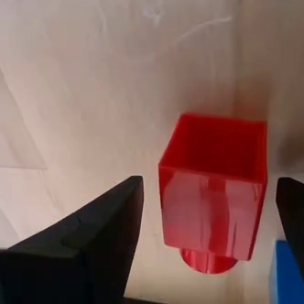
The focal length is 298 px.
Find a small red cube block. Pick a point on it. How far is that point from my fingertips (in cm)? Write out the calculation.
Where the fingertips would meet: at (213, 193), depth ≈ 11.0 cm
Small red cube block: at (212, 187), depth ≈ 8.3 cm
Ahead = object depth - fingertip depth = 8.3 - 11.0 = -2.7 cm
Right of the fingertips ≈ -0.3 cm
Down from the fingertips ≈ -0.6 cm
Distance = √(ahead² + right² + down²) = √((-2.7)² + (-0.3)² + (-0.6)²) = 2.8 cm
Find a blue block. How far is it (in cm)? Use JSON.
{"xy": [286, 269], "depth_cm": 12.5}
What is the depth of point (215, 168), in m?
0.091
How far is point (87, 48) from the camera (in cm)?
10.0
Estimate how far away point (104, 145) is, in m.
0.124
